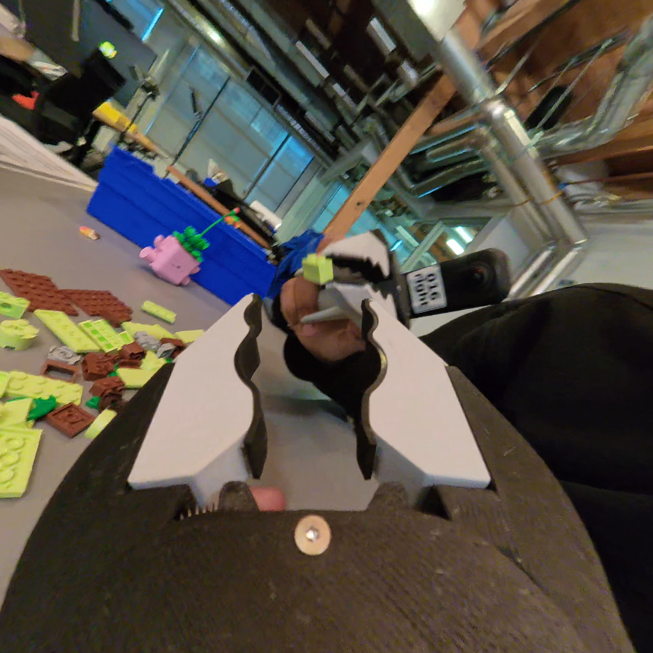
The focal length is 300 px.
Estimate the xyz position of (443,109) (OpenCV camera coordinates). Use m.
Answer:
(1.212, -2.261, 3.216)

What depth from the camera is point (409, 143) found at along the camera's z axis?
289.4 centimetres

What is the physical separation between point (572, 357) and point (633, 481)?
0.121 metres

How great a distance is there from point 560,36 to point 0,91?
12.345 ft

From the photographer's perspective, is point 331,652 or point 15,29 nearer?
point 331,652

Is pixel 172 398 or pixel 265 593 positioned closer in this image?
pixel 265 593

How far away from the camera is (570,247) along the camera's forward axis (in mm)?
2850

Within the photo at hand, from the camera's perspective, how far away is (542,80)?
8.674ft

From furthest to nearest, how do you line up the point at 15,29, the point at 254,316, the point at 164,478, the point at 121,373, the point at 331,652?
1. the point at 15,29
2. the point at 121,373
3. the point at 254,316
4. the point at 164,478
5. the point at 331,652

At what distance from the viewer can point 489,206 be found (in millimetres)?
3376

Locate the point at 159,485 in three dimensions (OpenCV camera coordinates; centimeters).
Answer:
(-3.4, 3.2, 6.0)

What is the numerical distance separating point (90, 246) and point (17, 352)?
9.18 inches

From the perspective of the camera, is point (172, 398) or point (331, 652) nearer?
point (331, 652)

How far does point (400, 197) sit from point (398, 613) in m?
4.928

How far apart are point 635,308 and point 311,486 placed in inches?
14.22

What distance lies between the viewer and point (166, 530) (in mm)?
50

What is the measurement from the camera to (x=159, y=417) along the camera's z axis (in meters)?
0.074

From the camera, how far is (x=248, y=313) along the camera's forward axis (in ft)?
0.389

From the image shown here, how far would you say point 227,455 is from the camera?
66mm

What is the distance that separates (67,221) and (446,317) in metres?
3.300

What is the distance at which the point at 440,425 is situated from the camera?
75 mm

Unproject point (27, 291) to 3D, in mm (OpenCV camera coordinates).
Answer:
(-211, -24, 205)

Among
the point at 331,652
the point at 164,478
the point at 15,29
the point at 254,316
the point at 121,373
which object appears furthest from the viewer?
the point at 15,29
